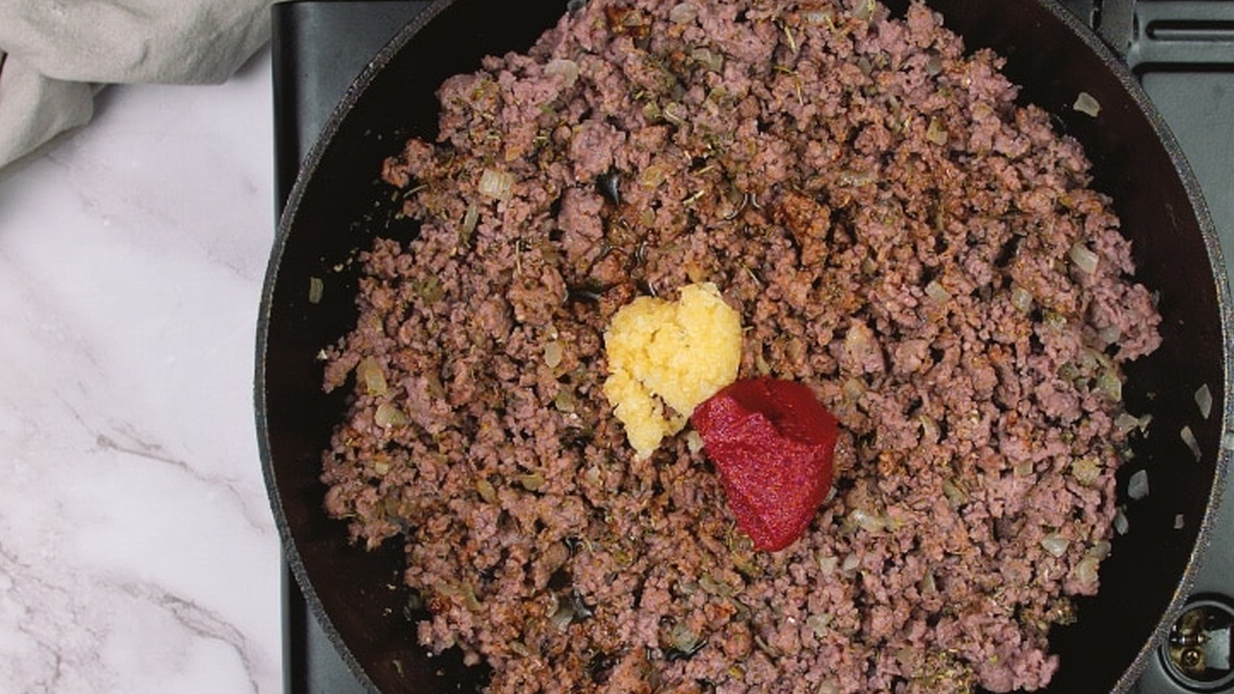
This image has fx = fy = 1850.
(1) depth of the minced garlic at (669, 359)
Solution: The camera is separated from the minced garlic at (669, 359) by 598 mm.
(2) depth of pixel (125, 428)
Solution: The camera is separated from pixel (125, 428) by 723 mm.
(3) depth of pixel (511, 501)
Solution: The camera is separated from pixel (511, 501) by 619 mm.
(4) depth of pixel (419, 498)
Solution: The camera is separated from pixel (419, 498) by 629 mm.
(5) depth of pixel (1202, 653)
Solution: The camera is separated from pixel (1202, 653) by 654 mm.
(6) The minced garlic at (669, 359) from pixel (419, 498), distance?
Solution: The distance separating the minced garlic at (669, 359) and pixel (419, 498) is roughly 102 mm.
